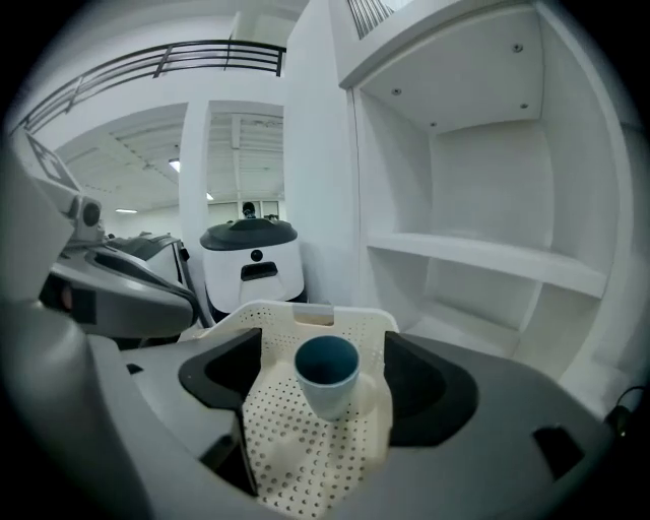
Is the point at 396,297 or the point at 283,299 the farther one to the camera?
the point at 283,299

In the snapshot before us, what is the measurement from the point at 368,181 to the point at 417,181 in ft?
0.468

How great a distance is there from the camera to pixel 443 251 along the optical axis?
0.416ft

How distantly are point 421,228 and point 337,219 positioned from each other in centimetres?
46.5

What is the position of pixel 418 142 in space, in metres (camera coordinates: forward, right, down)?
(0.244, 0.192, -0.237)

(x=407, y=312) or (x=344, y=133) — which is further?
(x=344, y=133)

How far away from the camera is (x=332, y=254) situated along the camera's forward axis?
0.804 meters

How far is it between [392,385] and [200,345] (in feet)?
0.313

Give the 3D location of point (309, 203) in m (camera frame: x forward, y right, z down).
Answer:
(0.960, -0.106, -0.350)

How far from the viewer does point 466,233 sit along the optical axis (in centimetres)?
25.9

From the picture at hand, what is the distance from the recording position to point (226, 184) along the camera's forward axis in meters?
3.399

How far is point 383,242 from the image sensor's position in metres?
0.192

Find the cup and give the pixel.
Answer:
[327,378]

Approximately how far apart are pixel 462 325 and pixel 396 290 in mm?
210

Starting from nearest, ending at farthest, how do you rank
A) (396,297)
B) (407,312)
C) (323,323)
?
(323,323) → (396,297) → (407,312)

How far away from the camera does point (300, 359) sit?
169 millimetres

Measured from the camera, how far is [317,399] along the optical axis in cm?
14.3

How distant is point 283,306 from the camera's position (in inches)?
10.04
